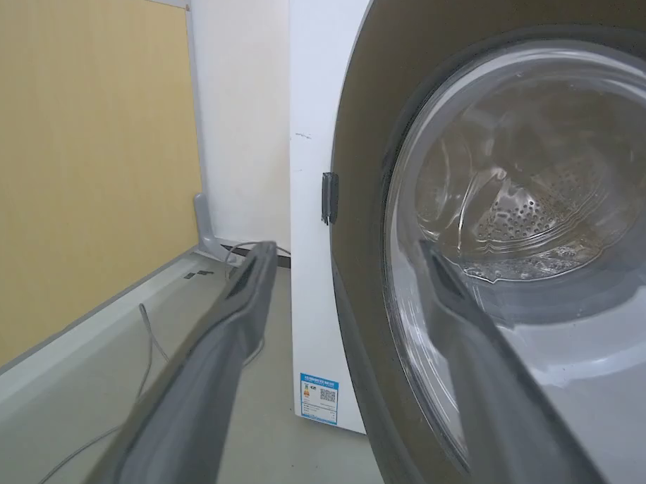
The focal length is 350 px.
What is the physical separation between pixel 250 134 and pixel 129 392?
0.707m

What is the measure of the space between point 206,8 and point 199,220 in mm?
604

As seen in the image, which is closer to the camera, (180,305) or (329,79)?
(329,79)

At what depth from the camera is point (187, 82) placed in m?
0.964

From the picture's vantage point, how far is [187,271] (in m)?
1.178

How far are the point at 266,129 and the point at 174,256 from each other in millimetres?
475

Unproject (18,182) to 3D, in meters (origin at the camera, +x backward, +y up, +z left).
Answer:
(-0.663, 0.110, 0.566)

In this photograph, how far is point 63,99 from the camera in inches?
27.24

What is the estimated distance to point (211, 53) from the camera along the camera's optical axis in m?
0.942

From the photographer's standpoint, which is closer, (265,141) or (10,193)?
(10,193)

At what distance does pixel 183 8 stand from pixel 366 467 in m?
1.119

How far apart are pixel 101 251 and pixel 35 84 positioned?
382mm

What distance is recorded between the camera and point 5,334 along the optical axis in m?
0.706

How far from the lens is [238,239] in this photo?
1217mm

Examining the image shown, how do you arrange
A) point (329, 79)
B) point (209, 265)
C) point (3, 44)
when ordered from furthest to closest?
point (209, 265) > point (3, 44) > point (329, 79)

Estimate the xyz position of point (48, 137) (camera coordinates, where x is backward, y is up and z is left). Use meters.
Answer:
(-0.688, 0.204, 0.534)

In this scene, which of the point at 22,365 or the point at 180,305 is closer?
the point at 22,365

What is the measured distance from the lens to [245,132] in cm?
101.8

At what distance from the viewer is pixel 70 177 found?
749 millimetres

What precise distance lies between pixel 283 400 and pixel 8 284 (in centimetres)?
57.9

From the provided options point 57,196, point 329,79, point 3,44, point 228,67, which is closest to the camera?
point 329,79

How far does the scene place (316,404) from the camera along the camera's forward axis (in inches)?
24.32

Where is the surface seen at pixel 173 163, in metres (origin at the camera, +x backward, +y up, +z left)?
(-0.993, 0.220, 0.418)
